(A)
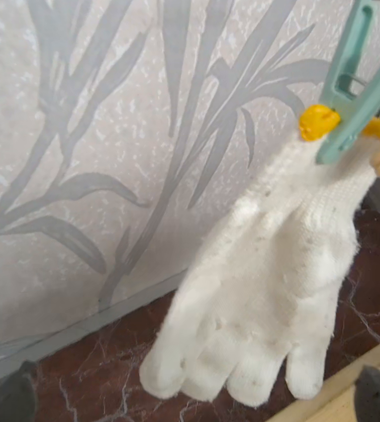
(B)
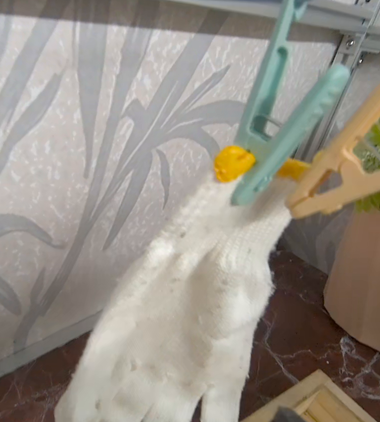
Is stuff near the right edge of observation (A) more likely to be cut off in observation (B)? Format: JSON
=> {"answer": "no"}
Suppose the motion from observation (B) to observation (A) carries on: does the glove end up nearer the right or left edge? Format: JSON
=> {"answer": "right"}
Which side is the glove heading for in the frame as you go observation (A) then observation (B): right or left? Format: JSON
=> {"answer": "left"}
